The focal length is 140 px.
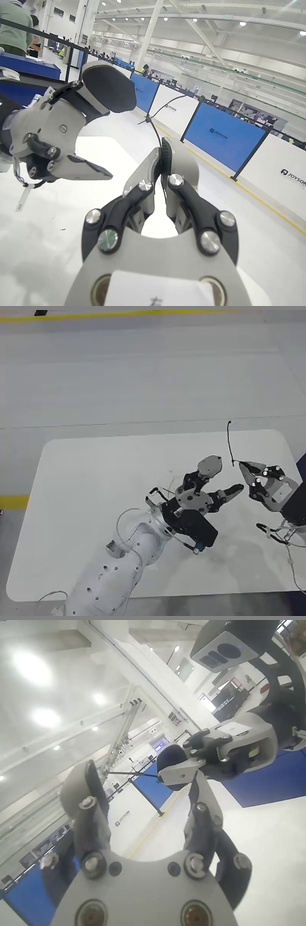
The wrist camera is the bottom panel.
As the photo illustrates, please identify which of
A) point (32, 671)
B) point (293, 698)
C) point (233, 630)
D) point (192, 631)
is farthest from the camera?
point (192, 631)

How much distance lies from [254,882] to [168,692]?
4.923 meters

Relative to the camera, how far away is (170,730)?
503.7 cm

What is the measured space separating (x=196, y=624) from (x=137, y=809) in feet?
22.472

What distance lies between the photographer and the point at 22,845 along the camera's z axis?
12.732 ft

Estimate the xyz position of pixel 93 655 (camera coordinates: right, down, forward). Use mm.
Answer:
(-1896, -3770, 4148)

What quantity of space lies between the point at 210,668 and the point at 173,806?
11.113 feet

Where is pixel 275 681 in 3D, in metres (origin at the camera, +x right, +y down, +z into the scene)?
(0.124, -0.092, 0.132)

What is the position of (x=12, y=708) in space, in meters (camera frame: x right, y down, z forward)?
(-3.376, -1.546, 2.940)

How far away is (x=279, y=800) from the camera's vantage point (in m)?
0.520

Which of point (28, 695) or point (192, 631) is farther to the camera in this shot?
point (192, 631)

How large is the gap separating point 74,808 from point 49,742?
495.0cm

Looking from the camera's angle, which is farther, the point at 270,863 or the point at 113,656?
the point at 113,656

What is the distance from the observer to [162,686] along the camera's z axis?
4.295 metres

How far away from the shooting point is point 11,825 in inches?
156.91

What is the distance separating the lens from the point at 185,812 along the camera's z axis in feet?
8.719

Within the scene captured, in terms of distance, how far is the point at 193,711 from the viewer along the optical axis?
4512 mm

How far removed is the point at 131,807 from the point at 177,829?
1.222m

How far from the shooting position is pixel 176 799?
3.545 m

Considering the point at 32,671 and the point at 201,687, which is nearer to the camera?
the point at 32,671

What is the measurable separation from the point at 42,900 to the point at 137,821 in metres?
2.117

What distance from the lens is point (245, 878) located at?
0.065 m

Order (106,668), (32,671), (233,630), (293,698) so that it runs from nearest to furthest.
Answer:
1. (233,630)
2. (293,698)
3. (32,671)
4. (106,668)
